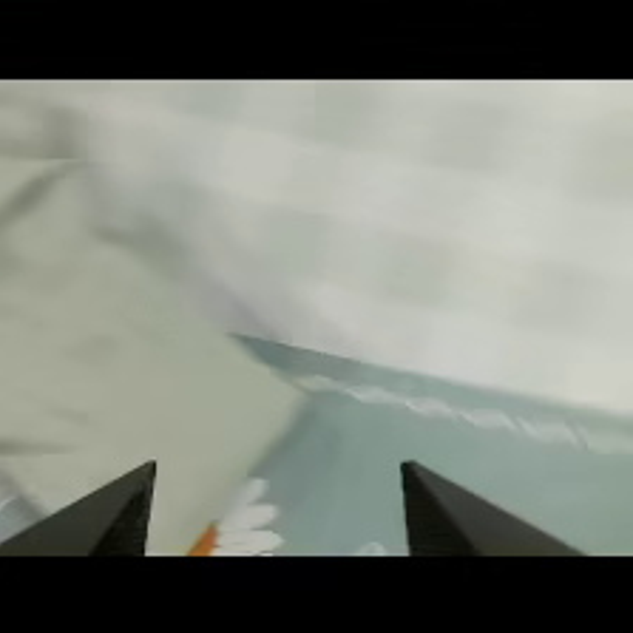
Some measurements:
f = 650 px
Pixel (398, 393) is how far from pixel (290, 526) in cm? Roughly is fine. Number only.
11

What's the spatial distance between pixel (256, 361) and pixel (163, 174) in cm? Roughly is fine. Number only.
13

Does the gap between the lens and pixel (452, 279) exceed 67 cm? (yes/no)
No

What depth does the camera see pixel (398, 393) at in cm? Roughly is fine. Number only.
40

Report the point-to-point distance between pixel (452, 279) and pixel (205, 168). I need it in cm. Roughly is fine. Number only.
16

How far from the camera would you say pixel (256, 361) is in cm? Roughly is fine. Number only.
41

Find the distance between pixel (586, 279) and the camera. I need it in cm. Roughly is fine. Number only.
37

